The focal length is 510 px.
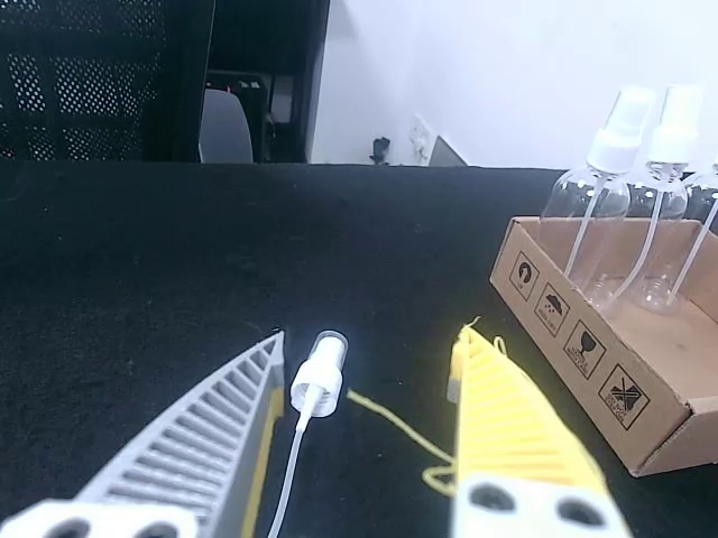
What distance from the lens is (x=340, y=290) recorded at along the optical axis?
0.334 metres

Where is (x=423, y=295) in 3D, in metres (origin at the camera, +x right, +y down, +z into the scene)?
(0.052, 0.022, 0.342)

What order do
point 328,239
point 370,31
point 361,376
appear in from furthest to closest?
1. point 370,31
2. point 328,239
3. point 361,376

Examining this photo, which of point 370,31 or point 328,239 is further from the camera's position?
point 370,31

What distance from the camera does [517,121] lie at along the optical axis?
1.187 meters

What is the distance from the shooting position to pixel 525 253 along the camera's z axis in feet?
1.078

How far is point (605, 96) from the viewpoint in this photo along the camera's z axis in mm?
931

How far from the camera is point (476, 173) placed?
50.9 cm

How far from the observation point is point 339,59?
187.2cm

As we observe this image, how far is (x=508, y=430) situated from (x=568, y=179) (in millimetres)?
261

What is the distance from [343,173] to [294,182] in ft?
0.171

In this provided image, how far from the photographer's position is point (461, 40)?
1456mm

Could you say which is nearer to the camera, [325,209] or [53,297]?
[53,297]

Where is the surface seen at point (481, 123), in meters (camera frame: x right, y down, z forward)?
(0.355, -0.365, 1.341)

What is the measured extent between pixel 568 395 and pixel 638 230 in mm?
133

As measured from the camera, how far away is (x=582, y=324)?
0.274 m

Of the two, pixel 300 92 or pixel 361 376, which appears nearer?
pixel 361 376

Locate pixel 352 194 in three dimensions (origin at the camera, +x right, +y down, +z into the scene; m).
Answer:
(0.005, -0.059, 0.440)

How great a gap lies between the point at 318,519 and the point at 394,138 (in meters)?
1.862

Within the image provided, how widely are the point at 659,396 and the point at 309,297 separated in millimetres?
193

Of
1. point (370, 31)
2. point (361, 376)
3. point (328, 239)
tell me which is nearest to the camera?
point (361, 376)

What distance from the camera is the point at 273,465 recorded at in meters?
0.229

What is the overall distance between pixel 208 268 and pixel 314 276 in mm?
70
